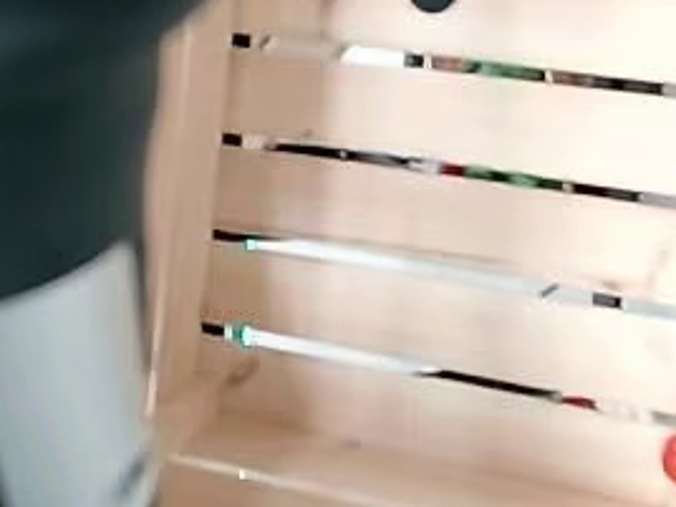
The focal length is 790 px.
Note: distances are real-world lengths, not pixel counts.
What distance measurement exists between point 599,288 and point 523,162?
9.3 cm

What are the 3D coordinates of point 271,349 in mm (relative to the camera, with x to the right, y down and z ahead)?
(-47, 64, 561)

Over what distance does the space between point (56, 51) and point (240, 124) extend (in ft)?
1.61

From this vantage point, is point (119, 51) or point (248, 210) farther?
point (248, 210)

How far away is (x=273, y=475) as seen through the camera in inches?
20.19

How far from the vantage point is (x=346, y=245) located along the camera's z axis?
0.54 m

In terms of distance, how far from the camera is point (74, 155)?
0.06 metres

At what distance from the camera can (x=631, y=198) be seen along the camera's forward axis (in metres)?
0.50

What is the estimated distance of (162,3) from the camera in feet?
0.20

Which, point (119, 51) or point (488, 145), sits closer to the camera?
point (119, 51)

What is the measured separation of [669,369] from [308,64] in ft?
0.99

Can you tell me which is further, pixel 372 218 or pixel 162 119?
pixel 372 218

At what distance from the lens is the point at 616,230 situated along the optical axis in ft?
1.67

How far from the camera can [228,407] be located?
56.7 centimetres

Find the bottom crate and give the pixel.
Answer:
[485, 283]

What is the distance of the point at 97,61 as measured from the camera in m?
0.06

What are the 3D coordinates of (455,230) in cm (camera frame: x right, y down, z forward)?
(7.6, -1.6, 52.6)

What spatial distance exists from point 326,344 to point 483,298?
0.362 ft
